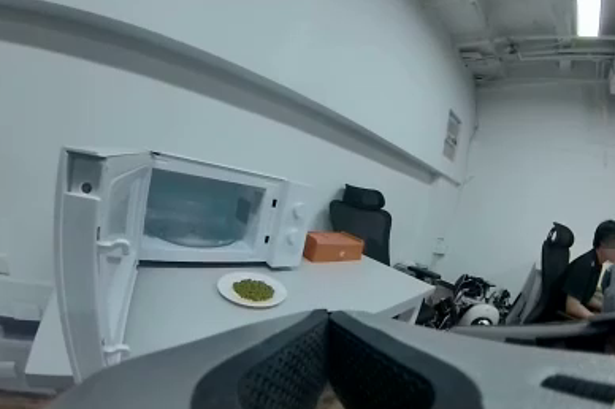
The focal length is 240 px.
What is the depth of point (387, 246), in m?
1.715
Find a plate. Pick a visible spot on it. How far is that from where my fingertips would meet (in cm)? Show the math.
Where the fingertips would meet: pixel (344, 308), depth ≈ 11.0 cm
Plate: pixel (225, 284), depth ≈ 48.6 cm
Ahead = object depth - fingertip depth = 48.6 - 11.0 = 37.6 cm
Right of the fingertips ≈ -23.1 cm
Down from the fingertips ≈ 13.6 cm
Total distance = √(ahead² + right² + down²) = √(37.6² + (-23.1)² + 13.6²) = 46.2 cm
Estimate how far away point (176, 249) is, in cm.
49.0
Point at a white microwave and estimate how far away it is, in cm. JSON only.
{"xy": [105, 200], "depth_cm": 14.9}
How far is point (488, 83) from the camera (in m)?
2.951
